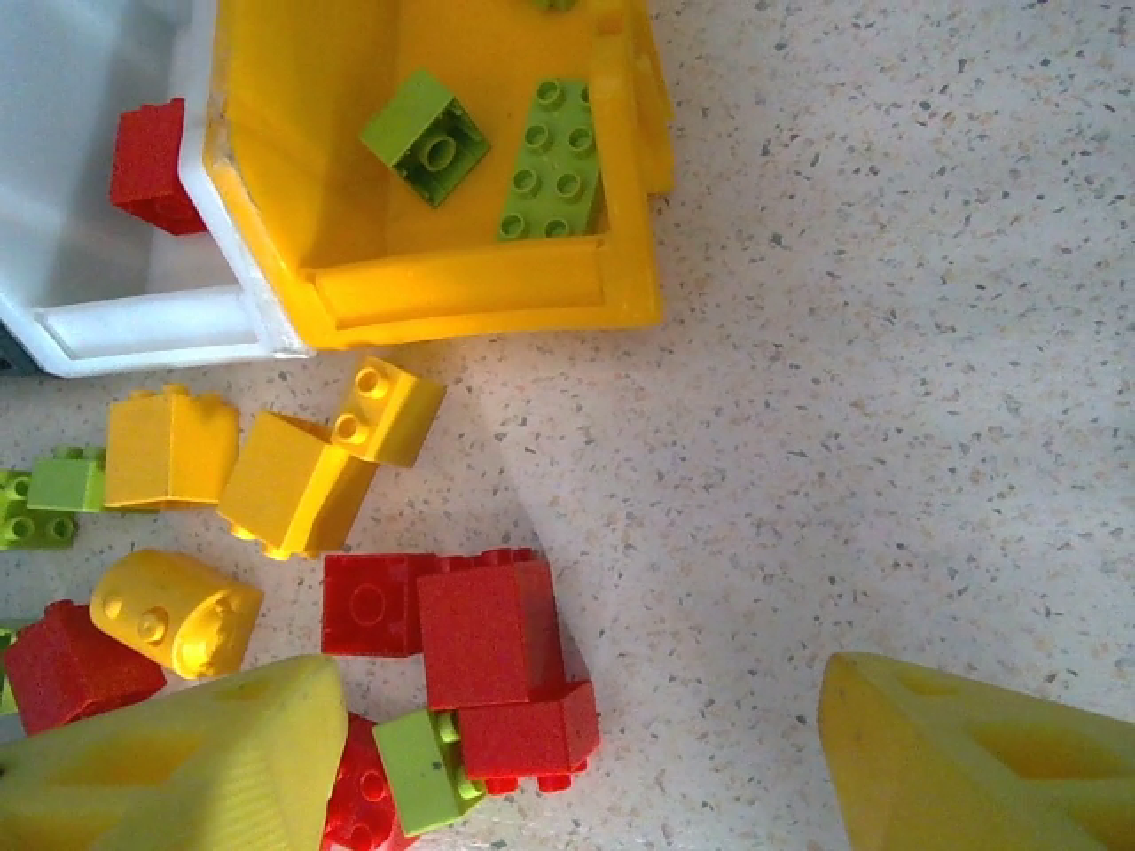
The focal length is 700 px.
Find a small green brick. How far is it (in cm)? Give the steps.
Position in the image: (431, 789)
Endpoints: (389, 782), (458, 759)
Span in pixels = √((458 − 389)² + (782 − 759)²) = 73 px
Physical span ≈ 2.1 cm
Depth = focal length × physical span / span in pixels = 700 × 2.1 / 73 = 20.1 cm
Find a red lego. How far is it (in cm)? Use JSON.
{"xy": [148, 190], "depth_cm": 26.2}
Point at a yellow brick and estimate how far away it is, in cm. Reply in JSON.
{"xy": [171, 438], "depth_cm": 24.4}
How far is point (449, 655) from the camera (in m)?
0.198
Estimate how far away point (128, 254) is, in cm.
29.2
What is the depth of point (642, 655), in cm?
21.3
